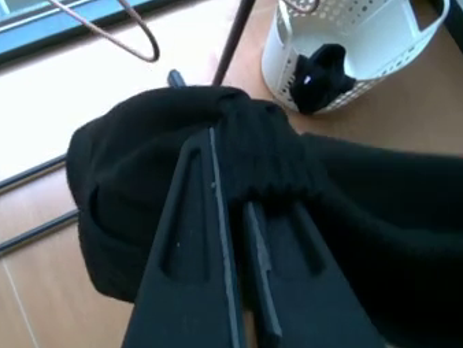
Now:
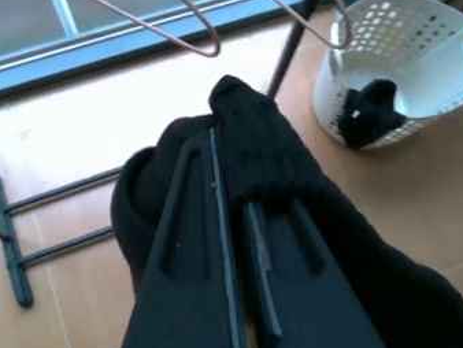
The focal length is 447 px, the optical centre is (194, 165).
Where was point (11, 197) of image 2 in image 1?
out of view
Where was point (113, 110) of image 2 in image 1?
[57, 92]
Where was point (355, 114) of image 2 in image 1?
[306, 80]
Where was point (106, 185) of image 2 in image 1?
[57, 172]
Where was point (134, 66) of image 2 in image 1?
[76, 44]
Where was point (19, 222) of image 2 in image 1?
out of view
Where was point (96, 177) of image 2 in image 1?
[45, 165]
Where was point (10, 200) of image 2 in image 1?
out of view
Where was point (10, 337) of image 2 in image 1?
out of view
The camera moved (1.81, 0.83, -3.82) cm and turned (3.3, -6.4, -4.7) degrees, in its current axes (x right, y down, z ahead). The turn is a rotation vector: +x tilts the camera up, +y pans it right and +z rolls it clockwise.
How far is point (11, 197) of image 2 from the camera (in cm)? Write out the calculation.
Same point in image 1: out of view, so can't triangulate
Depth ≈ 170.6 cm
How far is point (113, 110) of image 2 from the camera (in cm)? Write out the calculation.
Same point in image 1: (57, 92)
Lens distortion: small
With the camera's turn undone = (57, 92) rotated by (-3.3, 6.4, 4.7) degrees = (116, 111)
Disparity in x = 116 − 113 = 3 px, too small to triangulate
Depth ≈ 183.5 cm
